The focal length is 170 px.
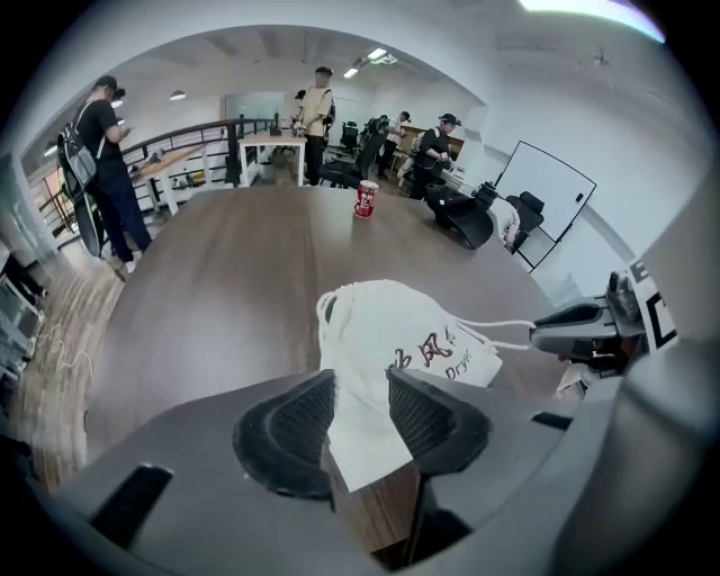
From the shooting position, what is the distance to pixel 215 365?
150 millimetres

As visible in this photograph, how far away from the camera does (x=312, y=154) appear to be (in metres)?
1.92

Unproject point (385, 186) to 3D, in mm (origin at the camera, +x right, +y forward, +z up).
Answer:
(496, 3195, 2079)

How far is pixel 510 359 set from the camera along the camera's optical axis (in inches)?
9.66

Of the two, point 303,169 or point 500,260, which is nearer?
point 500,260

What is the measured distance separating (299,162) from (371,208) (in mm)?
2014

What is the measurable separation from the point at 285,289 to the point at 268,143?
7.372 ft

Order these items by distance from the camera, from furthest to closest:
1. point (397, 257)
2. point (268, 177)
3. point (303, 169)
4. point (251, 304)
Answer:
point (268, 177) > point (303, 169) > point (397, 257) > point (251, 304)

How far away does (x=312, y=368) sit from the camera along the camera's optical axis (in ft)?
0.59

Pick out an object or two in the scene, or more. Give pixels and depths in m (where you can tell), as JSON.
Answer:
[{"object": "bag", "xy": [395, 332]}, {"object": "drawstring", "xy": [509, 324], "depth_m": 0.303}]

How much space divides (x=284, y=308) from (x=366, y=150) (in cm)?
215.3

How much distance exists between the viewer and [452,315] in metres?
0.28

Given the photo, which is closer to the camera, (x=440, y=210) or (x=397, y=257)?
(x=397, y=257)

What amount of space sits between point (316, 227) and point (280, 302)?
20.8 cm

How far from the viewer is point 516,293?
0.40 meters

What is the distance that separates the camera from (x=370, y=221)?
439 mm

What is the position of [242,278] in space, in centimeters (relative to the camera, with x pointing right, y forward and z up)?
(-18.8, 23.6, 1.3)

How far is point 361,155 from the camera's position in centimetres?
172.1
